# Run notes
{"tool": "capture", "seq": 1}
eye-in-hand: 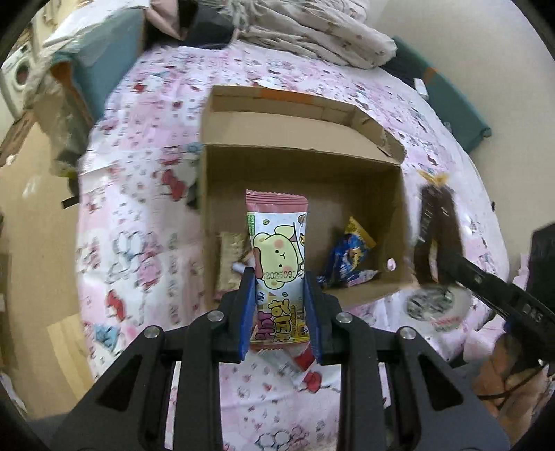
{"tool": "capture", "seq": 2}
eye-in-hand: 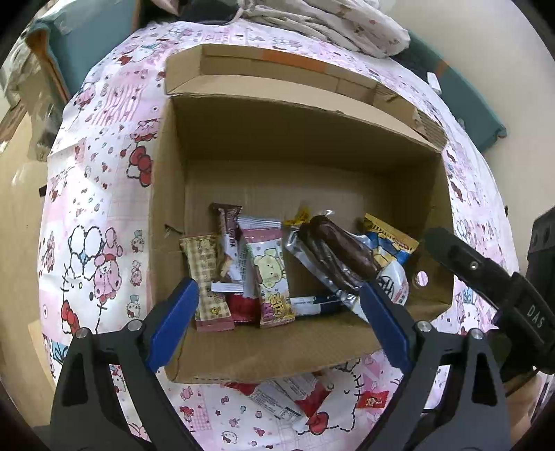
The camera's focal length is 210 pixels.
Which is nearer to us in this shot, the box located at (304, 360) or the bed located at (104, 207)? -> The box.
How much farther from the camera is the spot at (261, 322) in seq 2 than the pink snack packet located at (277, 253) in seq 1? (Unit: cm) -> 6.5 centimetres.
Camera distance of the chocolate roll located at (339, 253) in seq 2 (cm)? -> 20.2 centimetres.
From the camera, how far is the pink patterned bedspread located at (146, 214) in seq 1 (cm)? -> 28.9 centimetres.
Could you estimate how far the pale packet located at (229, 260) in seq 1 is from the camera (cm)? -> 27.7 centimetres.
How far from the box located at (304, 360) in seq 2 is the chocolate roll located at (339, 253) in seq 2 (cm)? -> 10.8 centimetres.
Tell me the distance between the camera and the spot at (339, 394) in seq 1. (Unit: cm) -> 24.4 centimetres.
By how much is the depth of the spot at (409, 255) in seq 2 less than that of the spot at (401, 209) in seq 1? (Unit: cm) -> 6.9 centimetres.
